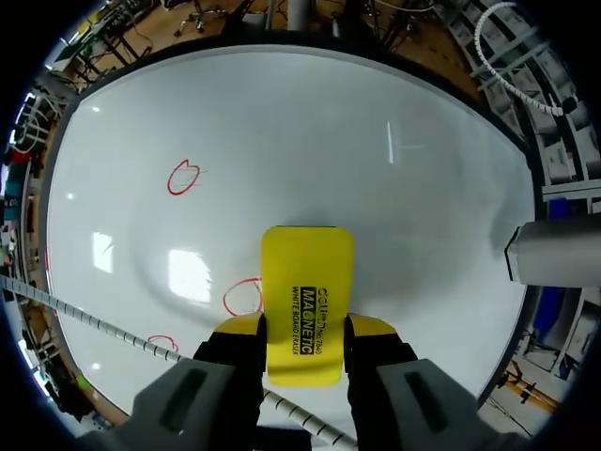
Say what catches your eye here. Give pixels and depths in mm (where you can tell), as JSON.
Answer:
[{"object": "eraser", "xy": [306, 281], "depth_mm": 96}, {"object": "grey cable", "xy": [84, 318]}]

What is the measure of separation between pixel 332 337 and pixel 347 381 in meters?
0.104

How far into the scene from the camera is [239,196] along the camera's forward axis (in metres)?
0.137

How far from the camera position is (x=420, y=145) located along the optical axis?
0.146 metres

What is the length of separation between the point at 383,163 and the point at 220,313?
0.575 ft

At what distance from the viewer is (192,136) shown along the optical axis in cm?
13.3

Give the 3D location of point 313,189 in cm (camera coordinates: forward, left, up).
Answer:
(14.0, -0.6, 2.9)

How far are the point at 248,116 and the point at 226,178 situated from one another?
0.182 feet

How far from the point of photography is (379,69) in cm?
14.3

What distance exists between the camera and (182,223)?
0.438 ft

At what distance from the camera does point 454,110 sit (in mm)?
150

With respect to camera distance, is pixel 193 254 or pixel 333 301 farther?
pixel 193 254

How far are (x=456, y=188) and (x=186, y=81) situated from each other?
11.49 inches

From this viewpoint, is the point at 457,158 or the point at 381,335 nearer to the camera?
the point at 381,335

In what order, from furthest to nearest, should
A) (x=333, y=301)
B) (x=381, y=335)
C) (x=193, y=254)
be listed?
(x=193, y=254) → (x=333, y=301) → (x=381, y=335)

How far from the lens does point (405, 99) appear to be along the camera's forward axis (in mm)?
145

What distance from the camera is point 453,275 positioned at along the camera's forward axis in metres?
0.149

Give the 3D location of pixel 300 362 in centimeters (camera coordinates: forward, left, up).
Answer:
(9.3, 0.2, -7.4)
